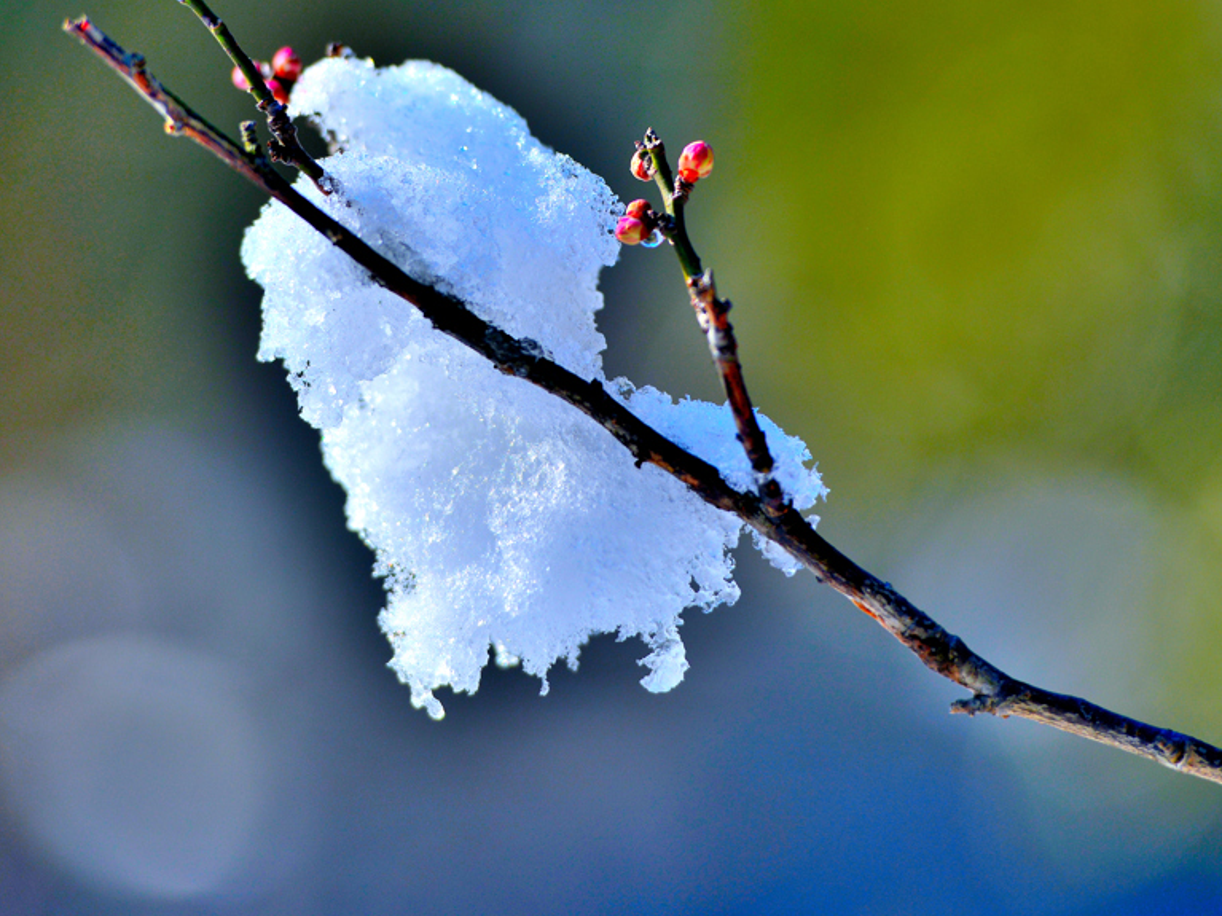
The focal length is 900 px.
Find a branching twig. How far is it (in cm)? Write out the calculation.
Position in the image: (712, 320)
Edges: (647, 131), (778, 513)
Size in pixels = sqrt((778 - 647)^2 + (513 - 131)^2) = 404 px
Physical size: about 3.6 cm
Depth = focal length * physical size / size in pixels = 900 * 3.6 / 404 = 8.0 cm
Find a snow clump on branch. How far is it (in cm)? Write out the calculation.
Position in the image: (472, 432)
Edges: (330, 59), (649, 685)
Size in pixels = sqrt((649 - 330)^2 + (685 - 59)^2) = 703 px
Physical size: about 7.9 cm
Depth = focal length * physical size / size in pixels = 900 * 7.9 / 703 = 10.1 cm
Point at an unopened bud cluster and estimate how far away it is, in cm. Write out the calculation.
Position in the image: (644, 209)
Edges: (622, 242), (701, 140)
Size in pixels = sqrt((701 - 622)^2 + (242 - 140)^2) = 129 px
Physical size: about 1.3 cm
Depth = focal length * physical size / size in pixels = 900 * 1.3 / 129 = 9.1 cm
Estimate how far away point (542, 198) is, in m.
0.10
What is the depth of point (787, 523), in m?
0.09
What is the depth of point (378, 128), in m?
0.10
